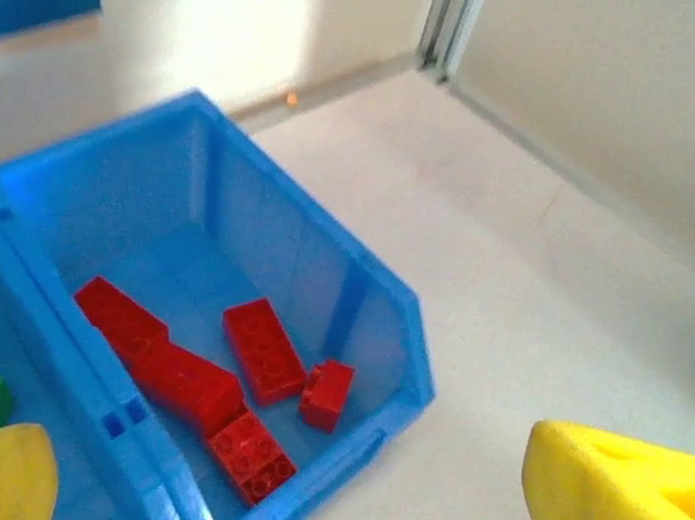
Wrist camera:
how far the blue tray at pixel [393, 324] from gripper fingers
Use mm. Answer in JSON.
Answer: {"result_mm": 234}
